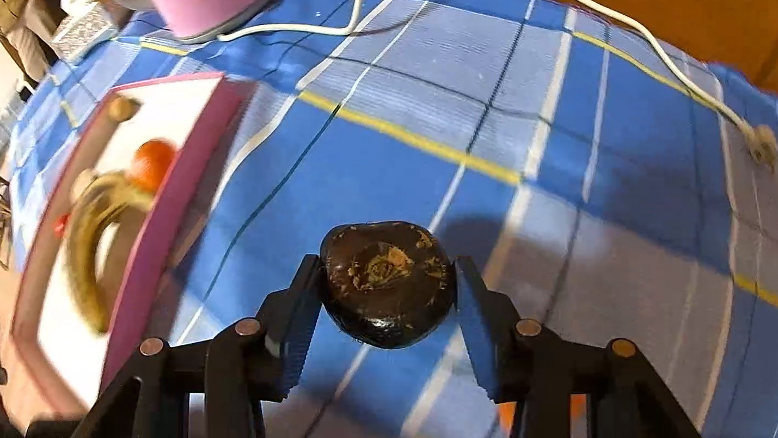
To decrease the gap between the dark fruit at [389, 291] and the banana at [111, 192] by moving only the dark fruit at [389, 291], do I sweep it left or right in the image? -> left
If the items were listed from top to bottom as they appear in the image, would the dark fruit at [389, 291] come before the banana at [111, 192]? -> no
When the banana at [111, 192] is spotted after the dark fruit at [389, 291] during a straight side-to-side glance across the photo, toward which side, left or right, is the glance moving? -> left
